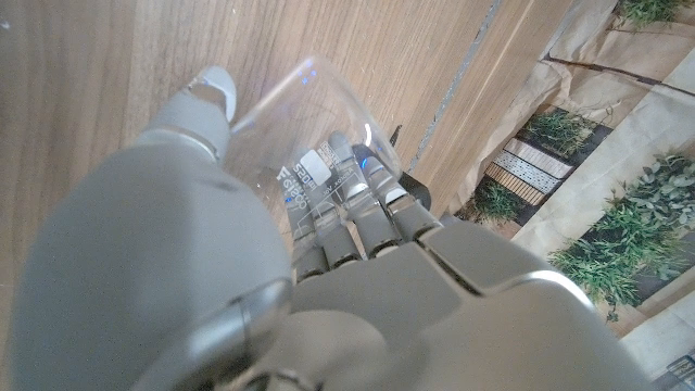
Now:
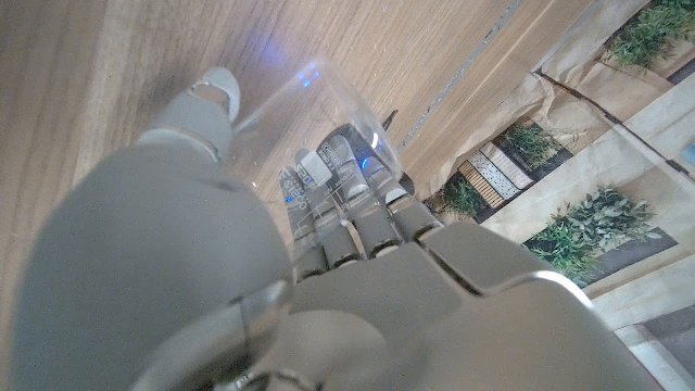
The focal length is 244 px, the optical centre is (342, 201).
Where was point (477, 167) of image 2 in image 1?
[505, 167]
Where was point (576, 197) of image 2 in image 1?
[630, 173]
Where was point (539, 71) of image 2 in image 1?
[547, 57]
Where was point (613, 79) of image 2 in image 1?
[634, 42]
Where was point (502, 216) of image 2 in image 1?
[547, 212]
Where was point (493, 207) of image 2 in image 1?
[534, 205]
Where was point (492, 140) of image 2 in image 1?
[515, 136]
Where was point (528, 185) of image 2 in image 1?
[568, 172]
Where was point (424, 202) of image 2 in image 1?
[455, 215]
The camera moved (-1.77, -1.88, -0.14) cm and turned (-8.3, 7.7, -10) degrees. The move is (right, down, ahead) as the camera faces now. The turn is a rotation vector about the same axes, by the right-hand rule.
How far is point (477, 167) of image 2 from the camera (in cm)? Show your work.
In image 1: (505, 167)
Lens distortion: small
Without the rotation = (505, 167) rotated by (8.3, -7.7, 10) degrees = (470, 159)
Shift in y = 159 − 167 = -8 px, too small to triangulate
Estimated depth ≈ 56.4 cm
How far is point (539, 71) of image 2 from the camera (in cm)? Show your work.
In image 1: (547, 57)
Lens distortion: small, but non-square pixels can throw off triangulation
Estimated depth ≈ 52.4 cm
